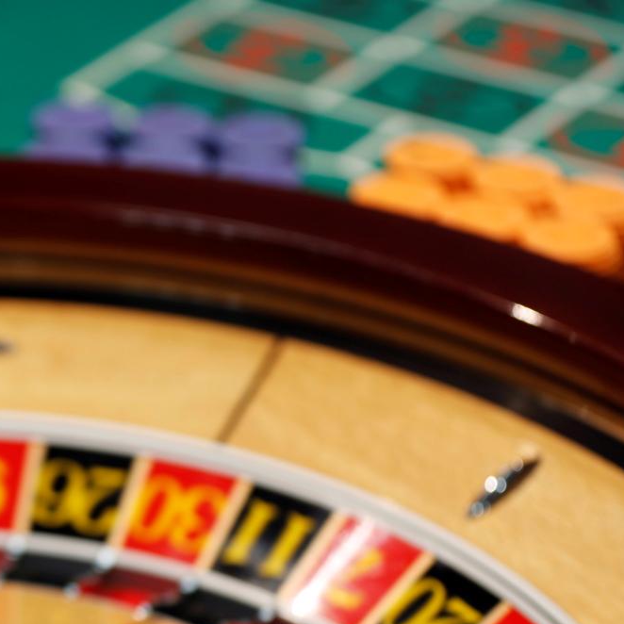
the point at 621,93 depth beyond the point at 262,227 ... 61.1 cm
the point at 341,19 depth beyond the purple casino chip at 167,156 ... 31.4 cm
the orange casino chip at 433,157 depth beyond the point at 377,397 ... 40.5 cm
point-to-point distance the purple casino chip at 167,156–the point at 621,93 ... 30.3 cm
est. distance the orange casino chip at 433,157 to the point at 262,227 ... 41.8 cm
